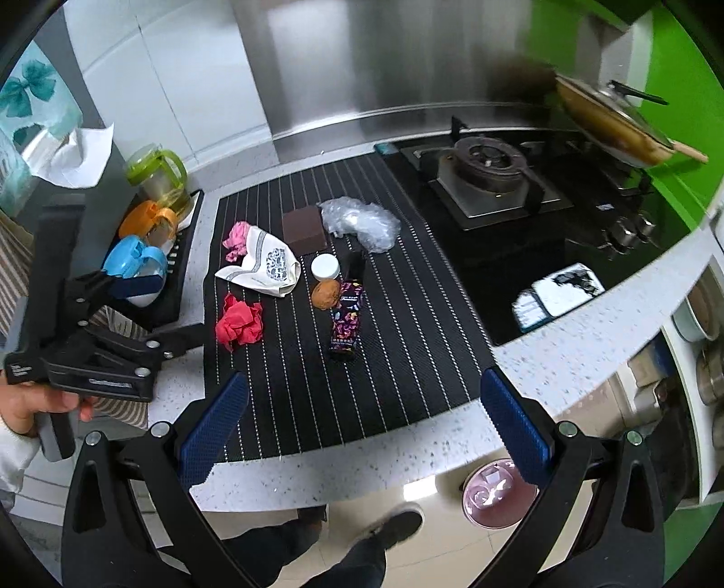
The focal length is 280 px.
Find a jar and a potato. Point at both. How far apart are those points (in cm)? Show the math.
Jar: pixel (326, 267), depth ≈ 31.3 cm
Potato: pixel (326, 294), depth ≈ 29.3 cm
Offset across the image ≈ 3.1 cm
Depth offset = 31.3 − 29.3 = 2.0 cm
Straight-line distance = √(offset across the image² + depth offset²) = √(3.1² + 2.0²) = 3.7 cm
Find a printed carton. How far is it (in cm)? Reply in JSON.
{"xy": [346, 324], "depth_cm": 26.0}
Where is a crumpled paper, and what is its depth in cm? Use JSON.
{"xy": [239, 324], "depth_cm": 25.7}
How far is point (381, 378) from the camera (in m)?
0.251
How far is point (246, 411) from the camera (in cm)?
24.4
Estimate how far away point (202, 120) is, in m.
0.362
